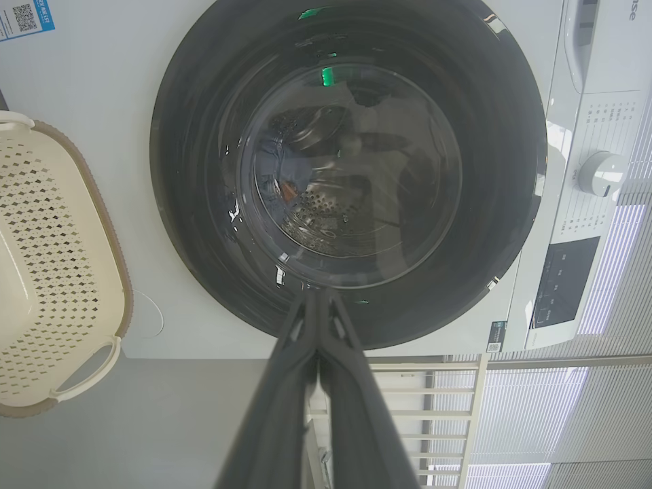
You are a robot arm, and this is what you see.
camera-to-point [530, 294] distance (centimeters) = 45.4
point [311, 128] z-depth (centimeters) = 42.1
depth difference (point [128, 372] farther than point [28, 330]) (centimeters) = 19.4
point [547, 420] range from camera (centimeters) = 127.0
